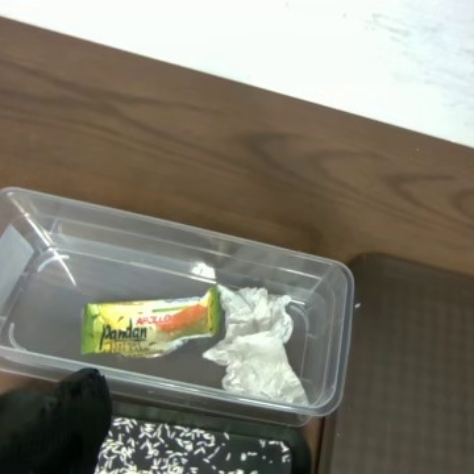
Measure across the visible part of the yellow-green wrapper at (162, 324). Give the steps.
Real size ≈ 13.1 cm
Opposite edges: (81, 335), (221, 317)
Apparent size = √((221 − 81)² + (335 − 317)²) = 141 px
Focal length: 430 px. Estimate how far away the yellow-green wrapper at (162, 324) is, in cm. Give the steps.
Distance from the camera = focal length × real size / apparent size = 430 × 13.1 / 141 = 40.0 cm
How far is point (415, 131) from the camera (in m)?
0.634
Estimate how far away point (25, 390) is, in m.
0.385
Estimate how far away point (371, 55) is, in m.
0.539
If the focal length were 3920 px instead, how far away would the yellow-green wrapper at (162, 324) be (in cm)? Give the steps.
Distance from the camera = focal length × real size / apparent size = 3920 × 13.1 / 141 = 364.2 cm
